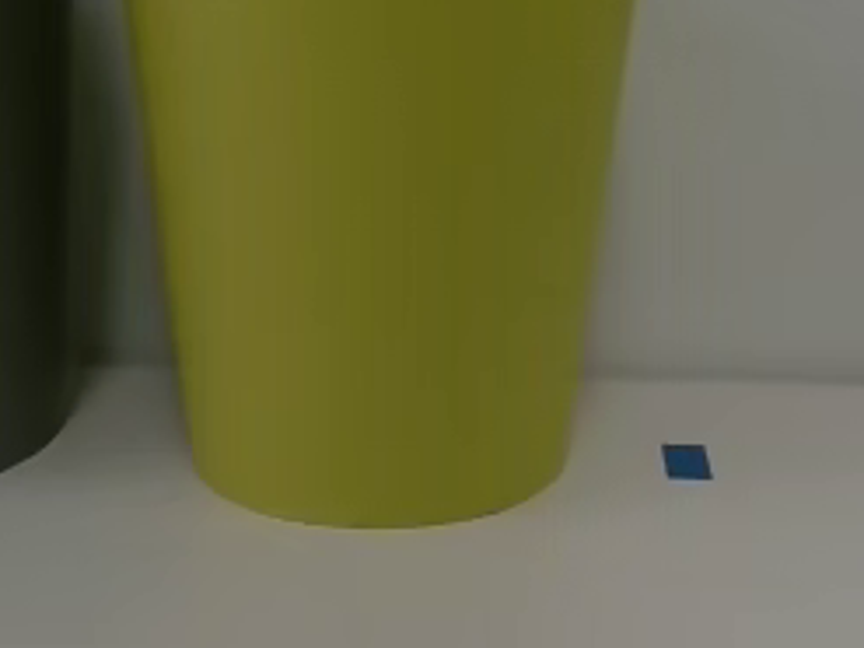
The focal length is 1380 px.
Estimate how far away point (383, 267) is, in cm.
47.0
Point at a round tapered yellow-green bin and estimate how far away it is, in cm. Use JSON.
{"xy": [376, 173], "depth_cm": 45.4}
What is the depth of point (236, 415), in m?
0.513
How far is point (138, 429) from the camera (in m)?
0.600
